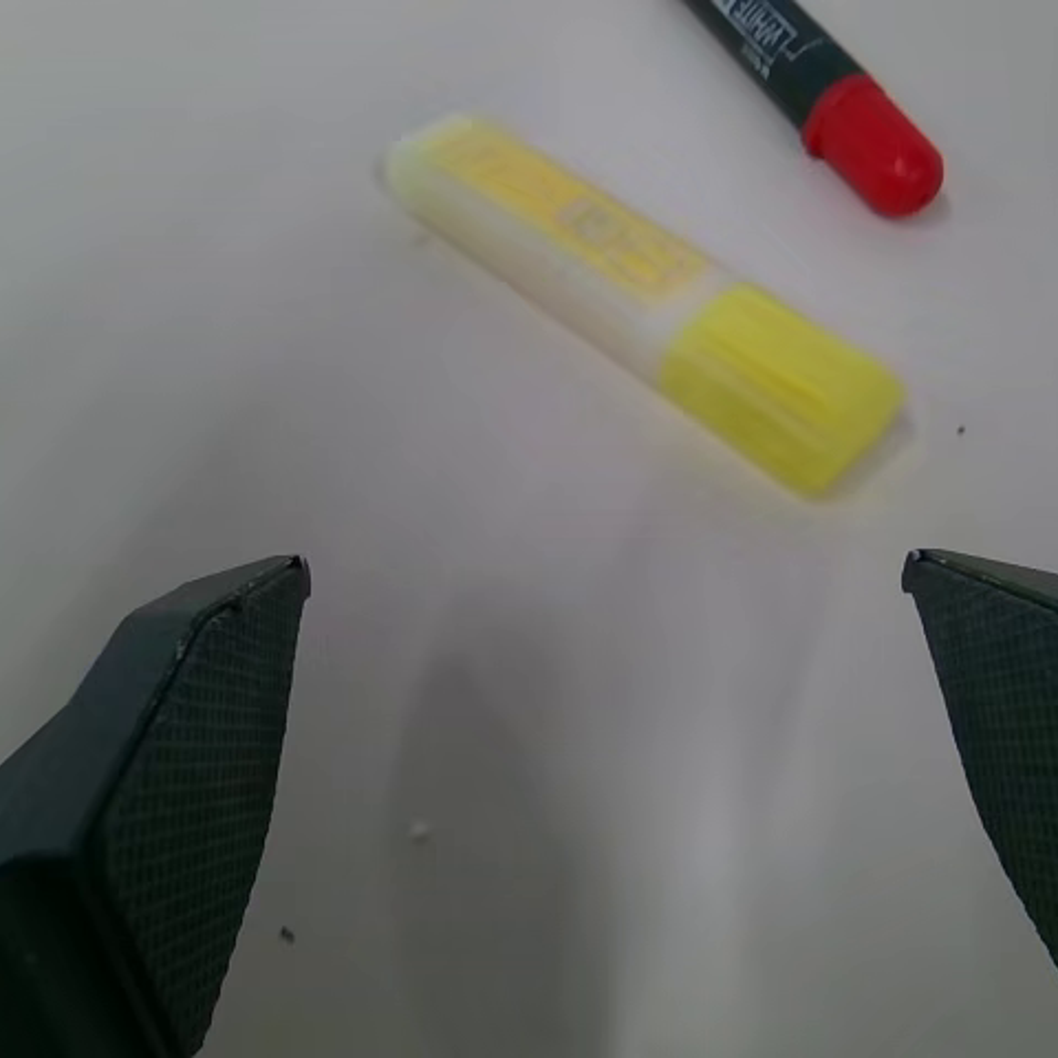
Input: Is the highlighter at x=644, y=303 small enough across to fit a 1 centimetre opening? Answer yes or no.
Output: No.
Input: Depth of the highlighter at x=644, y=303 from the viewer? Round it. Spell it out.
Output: Sixteen centimetres.
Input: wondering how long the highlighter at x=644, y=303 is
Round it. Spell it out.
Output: Eleven centimetres.
